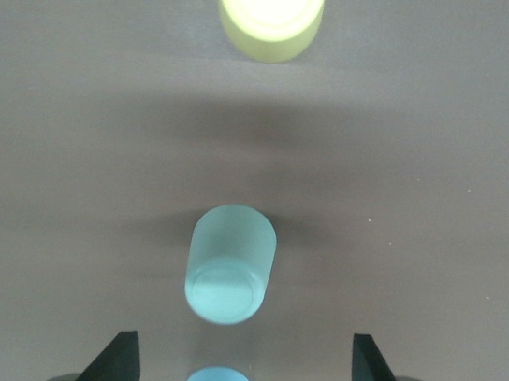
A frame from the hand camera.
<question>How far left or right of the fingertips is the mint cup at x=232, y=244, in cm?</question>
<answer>left: 1.8 cm</answer>
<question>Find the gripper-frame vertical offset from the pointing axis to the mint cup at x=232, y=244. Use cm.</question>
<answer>up: 2.3 cm</answer>
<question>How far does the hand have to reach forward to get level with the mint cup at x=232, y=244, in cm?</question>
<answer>approximately 10.4 cm</answer>
